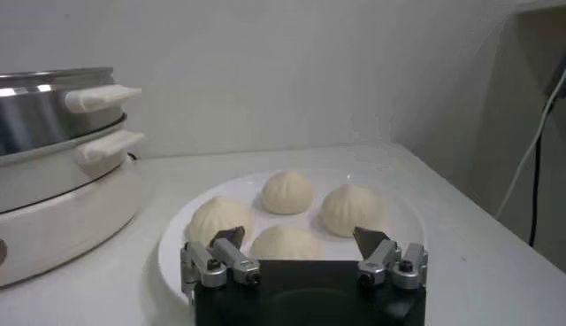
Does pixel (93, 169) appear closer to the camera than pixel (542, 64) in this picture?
yes
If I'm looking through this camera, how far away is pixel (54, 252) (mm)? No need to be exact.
334
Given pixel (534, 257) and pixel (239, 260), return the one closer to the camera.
pixel (239, 260)
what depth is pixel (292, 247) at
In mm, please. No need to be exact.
286
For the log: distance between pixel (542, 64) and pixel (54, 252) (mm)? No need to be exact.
921
